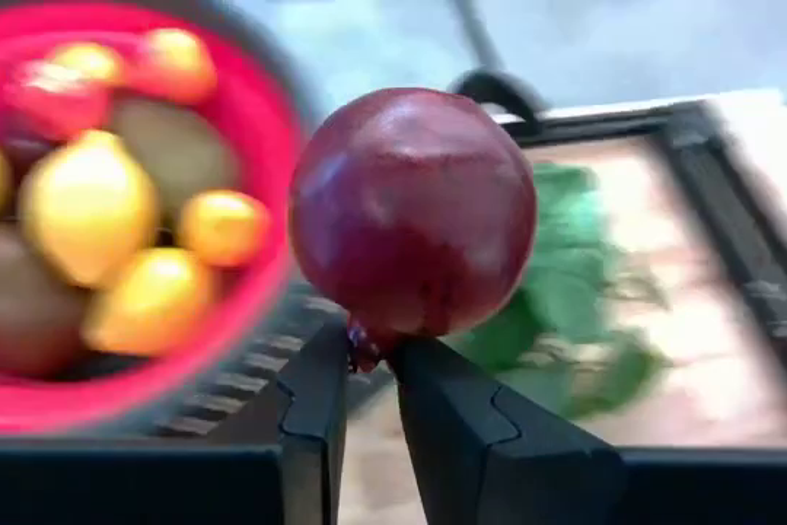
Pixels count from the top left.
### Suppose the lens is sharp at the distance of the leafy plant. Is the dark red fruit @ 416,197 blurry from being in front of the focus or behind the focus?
in front of the focus

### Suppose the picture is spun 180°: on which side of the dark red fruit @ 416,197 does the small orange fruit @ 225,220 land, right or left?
right

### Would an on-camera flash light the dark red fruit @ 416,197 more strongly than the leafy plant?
yes

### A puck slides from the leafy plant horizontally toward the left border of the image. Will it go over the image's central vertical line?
yes

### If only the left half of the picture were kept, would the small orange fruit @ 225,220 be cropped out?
no

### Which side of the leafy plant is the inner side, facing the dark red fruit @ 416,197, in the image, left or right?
left

